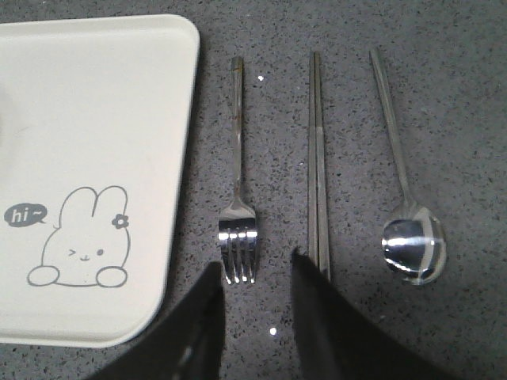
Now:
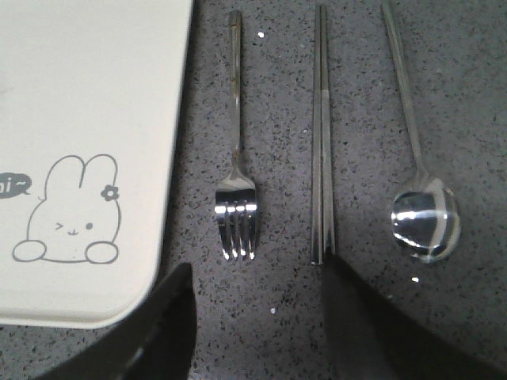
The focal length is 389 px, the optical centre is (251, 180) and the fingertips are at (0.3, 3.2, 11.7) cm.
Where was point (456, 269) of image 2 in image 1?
[444, 291]
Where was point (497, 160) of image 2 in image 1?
[478, 190]
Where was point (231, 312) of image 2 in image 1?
[233, 332]
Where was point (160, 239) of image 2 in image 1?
[167, 263]
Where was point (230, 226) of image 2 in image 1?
[233, 251]
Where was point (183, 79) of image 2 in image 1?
[190, 116]
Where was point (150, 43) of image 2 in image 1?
[160, 84]
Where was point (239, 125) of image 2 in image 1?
[241, 158]
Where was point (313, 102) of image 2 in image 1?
[308, 138]
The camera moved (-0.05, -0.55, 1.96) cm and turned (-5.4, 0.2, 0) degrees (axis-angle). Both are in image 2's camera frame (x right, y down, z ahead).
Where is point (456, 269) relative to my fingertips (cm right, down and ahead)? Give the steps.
Same point in image 1: (444, 291)
Lens distortion: small
With the camera's turn undone = (444, 291) rotated by (5.4, -0.2, 0) degrees = (438, 252)
Disparity in x = 438 - 456 = -18 px
Pixels from centre = 438 - 251 = 187 px
Depth = (focal length * move right - pixels from centre * move ahead) / disparity = (389 * (-0.05) - 187 * 1.96) / (-18) = (-19.45 - 366.52) / (-18) = -385.97 / (-18) = 21.4 cm
Right of the camera = (x - centre x) * depth / focal length = (456 - 251) * 21.4 / 389 = 11.3 cm
Down from the camera = (y - centre y) * depth / focal length = (269 - 180) * 21.4 / 389 = 4.9 cm
Offset = (right, down, depth) - fingertips = (11.3, 4.9, 21.4) - (0.3, 3.2, 11.7) = (11.0, 1.7, 9.7) cm
Between the fingers? no
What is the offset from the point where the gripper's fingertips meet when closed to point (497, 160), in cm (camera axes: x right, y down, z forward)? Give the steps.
Same point in image 1: (478, 190)
Lens distortion: small
With the camera's turn undone = (478, 190) rotated by (5.4, -0.2, 0) degrees = (477, 153)
Disparity in x = 477 - 497 = -20 px
Pixels from centre = 477 - 251 = 226 px
Depth = (focal length * move right - pixels from centre * move ahead) / disparity = (389 * (-0.05) - 226 * 1.96) / (-20) = (-19.45 - 442.96) / (-20) = -462.41 / (-20) = 23.1 cm
Right of the camera: about 14.4 cm
Down from the camera: about -1.2 cm
Offset = (right, down, depth) - fingertips = (14.4, -1.2, 23.1) - (0.3, 3.2, 11.7) = (14.1, -4.4, 11.4) cm
Between the fingers? no
